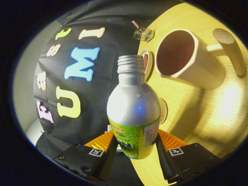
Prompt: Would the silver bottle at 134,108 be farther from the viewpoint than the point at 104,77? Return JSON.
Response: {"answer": false}

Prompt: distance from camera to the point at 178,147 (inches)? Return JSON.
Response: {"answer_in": 2.5}

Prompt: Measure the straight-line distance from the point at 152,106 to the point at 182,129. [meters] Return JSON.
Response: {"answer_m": 0.140}

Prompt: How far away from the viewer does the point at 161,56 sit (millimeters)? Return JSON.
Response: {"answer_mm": 103}

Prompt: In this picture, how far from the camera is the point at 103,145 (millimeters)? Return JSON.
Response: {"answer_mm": 87}

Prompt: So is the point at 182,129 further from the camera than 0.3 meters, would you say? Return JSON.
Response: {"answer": false}

